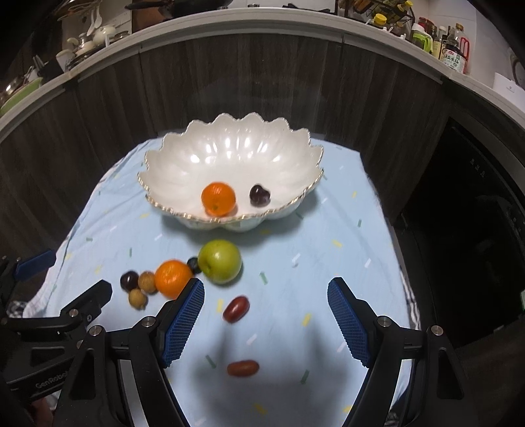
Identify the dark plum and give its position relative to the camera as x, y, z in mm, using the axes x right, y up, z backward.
(-8, 42, -284)

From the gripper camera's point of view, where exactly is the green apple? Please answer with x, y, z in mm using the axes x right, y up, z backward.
(-47, -36, -202)

